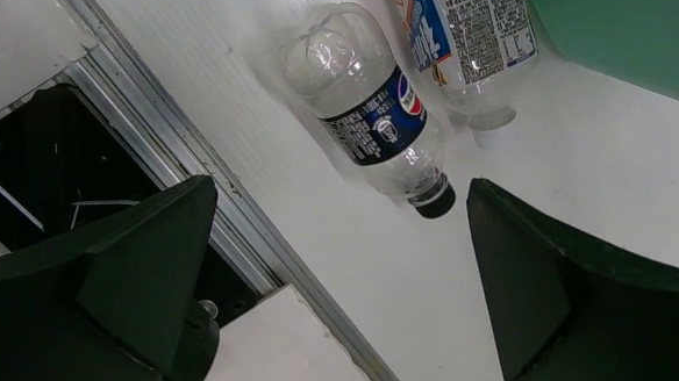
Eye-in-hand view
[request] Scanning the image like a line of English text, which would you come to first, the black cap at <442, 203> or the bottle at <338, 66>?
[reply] the bottle
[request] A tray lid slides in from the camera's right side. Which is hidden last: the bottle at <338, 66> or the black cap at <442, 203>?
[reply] the bottle
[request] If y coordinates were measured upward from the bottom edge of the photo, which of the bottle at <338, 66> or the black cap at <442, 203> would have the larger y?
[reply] the bottle
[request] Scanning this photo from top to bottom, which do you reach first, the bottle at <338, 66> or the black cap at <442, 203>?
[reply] the bottle
